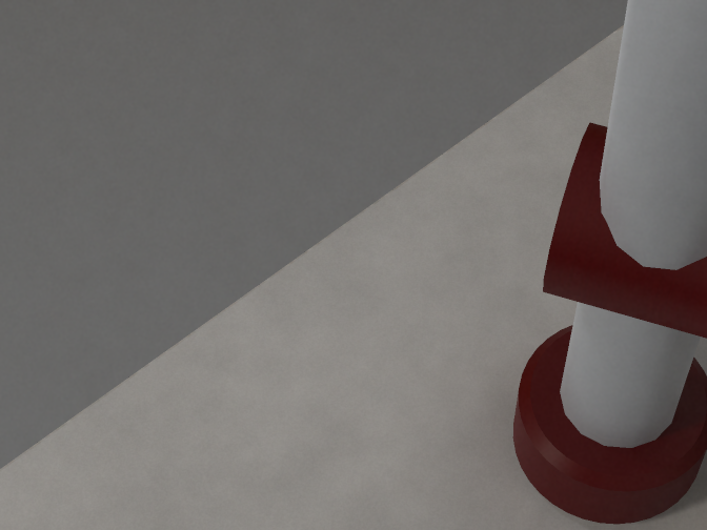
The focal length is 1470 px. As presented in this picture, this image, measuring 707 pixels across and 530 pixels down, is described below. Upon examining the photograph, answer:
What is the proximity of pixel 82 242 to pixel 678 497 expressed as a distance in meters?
1.328

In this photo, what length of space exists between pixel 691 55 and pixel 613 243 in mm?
106

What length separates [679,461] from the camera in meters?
0.513

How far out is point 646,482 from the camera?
1.673 ft

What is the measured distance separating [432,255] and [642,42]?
276mm

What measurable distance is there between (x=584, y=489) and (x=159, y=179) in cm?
136.8

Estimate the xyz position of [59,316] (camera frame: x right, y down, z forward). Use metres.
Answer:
(-0.342, 0.059, 1.721)

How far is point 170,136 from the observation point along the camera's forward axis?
1.871 meters

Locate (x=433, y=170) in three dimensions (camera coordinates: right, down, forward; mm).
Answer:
(35, -40, 631)

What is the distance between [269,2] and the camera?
200.1 cm

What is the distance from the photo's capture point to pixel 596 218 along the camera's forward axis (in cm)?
42.1

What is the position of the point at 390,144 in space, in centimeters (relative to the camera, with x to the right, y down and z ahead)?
(4.7, -15.2, 185.7)

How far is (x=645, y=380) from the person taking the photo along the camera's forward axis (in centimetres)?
47.6

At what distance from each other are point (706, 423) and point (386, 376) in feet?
0.411

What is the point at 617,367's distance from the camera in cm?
47.4

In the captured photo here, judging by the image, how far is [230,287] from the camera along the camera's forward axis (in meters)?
1.739

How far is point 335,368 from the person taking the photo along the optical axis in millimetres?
576

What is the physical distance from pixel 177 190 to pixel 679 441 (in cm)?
135.5
